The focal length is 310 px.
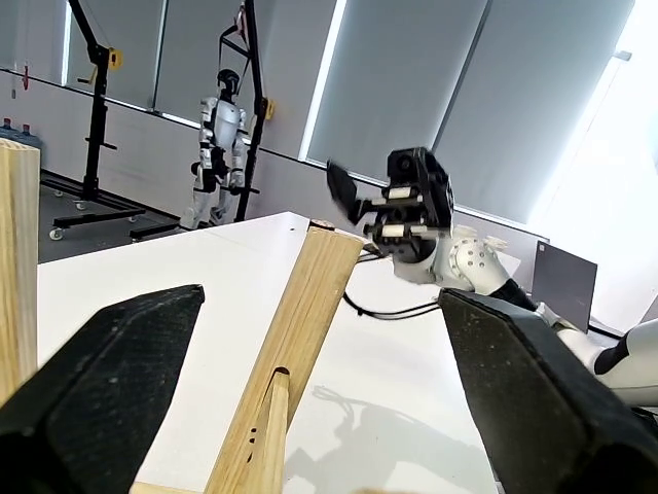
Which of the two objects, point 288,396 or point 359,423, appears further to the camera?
point 359,423

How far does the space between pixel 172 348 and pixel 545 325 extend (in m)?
0.087

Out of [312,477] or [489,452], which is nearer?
[489,452]

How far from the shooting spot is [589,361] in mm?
322

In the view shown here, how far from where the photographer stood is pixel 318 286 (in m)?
0.148

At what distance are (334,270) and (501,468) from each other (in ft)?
0.320

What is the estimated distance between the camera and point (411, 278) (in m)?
0.361

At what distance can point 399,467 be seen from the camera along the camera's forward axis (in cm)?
33.1

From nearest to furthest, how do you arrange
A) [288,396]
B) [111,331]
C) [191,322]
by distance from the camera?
[111,331]
[191,322]
[288,396]

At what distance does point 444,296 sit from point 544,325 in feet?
0.099

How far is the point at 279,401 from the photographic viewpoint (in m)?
0.123

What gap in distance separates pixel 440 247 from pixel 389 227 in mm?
75

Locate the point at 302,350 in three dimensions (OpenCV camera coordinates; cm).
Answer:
(-1.3, 3.9, 14.8)

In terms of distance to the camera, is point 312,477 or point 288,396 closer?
point 288,396

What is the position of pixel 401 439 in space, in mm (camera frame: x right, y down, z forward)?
(85, 201, 368)

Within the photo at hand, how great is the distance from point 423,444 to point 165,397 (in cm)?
37.7

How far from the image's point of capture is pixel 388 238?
1.016ft

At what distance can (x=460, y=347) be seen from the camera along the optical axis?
8.4 cm

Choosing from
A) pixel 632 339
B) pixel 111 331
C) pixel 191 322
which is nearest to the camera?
pixel 111 331

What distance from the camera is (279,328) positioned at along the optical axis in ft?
0.490

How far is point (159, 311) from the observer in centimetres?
7.3

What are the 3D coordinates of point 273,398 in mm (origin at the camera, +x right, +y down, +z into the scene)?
(-23, 54, 129)

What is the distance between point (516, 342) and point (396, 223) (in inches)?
9.94
